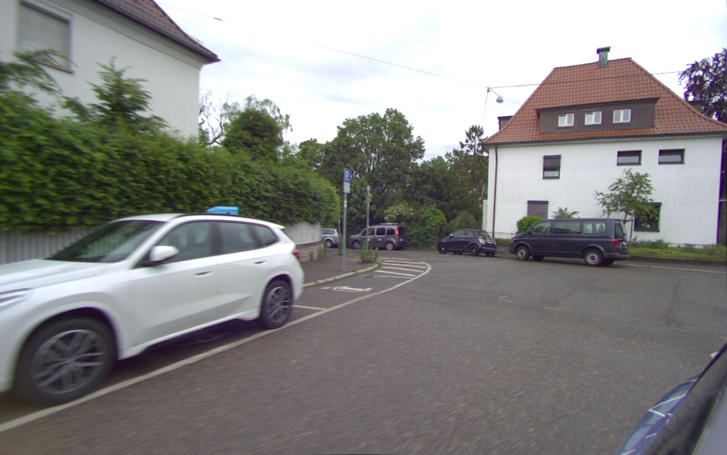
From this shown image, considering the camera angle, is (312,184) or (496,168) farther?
(496,168)

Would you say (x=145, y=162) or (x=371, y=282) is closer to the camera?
(x=145, y=162)

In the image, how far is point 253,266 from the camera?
5.09 m

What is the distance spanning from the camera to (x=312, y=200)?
1360 centimetres

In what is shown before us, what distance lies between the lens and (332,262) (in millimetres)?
13517

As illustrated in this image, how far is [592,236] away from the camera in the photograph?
1573 cm

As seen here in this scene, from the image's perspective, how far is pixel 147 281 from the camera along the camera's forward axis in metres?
3.79

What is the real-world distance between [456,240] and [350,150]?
14.0m

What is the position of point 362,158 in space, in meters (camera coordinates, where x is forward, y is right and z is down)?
(29.78, 0.32, -4.92)

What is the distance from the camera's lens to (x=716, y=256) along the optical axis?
17.2m

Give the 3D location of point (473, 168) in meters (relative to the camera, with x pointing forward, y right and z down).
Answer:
(60.51, 18.55, -8.45)

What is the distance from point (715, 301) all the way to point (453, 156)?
63.6 meters

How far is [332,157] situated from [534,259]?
64.0ft

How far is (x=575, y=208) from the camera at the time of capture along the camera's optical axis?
75.8ft

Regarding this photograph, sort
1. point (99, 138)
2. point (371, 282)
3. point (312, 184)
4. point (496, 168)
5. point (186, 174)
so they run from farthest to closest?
point (496, 168), point (312, 184), point (371, 282), point (186, 174), point (99, 138)

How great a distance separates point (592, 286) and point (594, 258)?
7636 mm

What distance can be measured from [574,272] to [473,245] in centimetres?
816

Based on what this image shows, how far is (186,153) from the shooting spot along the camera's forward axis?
887 cm

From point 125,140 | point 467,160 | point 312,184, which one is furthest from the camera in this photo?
point 467,160

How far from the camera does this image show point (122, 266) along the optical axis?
3662 millimetres

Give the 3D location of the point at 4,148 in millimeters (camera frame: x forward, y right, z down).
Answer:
(5760, -5431, -1095)

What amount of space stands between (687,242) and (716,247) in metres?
2.20

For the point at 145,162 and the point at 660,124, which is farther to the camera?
the point at 660,124
